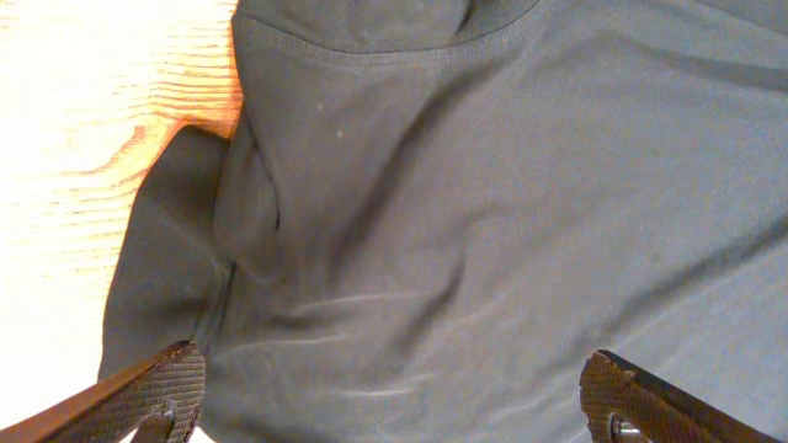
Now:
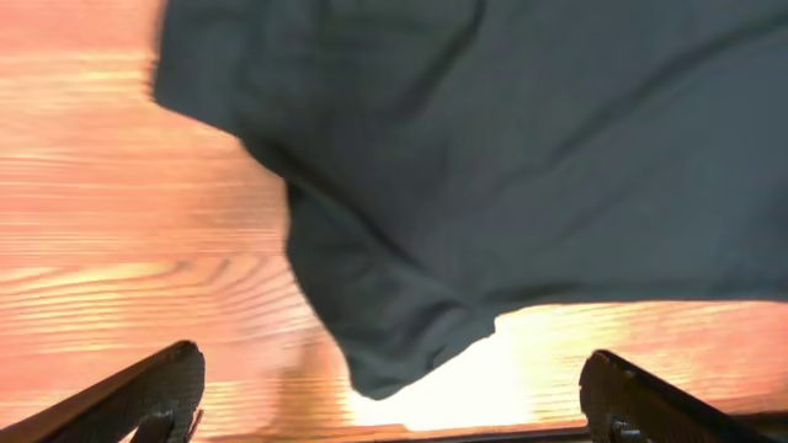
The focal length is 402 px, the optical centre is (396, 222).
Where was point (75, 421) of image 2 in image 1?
on the gripper
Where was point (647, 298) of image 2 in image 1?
out of view
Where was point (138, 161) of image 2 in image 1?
hidden
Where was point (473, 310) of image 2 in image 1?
out of view
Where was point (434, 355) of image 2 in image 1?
out of view
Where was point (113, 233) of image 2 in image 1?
out of view
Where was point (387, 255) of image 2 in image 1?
out of view
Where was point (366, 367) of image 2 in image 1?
out of view
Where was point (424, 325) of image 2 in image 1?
out of view
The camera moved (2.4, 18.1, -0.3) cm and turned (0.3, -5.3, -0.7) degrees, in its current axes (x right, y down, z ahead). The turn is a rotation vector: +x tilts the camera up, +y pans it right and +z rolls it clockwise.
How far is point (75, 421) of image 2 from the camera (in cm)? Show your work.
Match in image 1: it moves with the camera, so can't triangulate
Depth ≈ 5.9 cm
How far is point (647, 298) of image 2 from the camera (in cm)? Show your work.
Match in image 1: out of view, so can't triangulate
Depth ≈ 36.2 cm
